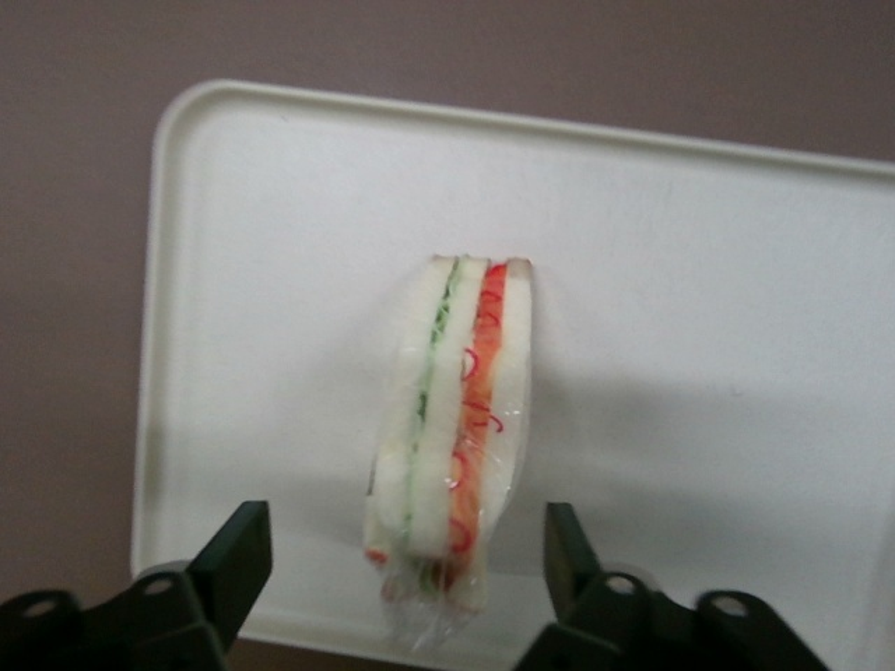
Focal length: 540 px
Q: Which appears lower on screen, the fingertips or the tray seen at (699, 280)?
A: The fingertips.
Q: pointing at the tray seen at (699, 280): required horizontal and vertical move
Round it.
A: 0.12 metres to the right, 0.07 metres up.
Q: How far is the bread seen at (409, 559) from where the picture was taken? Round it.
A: 0.18 metres.
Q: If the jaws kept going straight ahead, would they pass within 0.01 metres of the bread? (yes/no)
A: No.
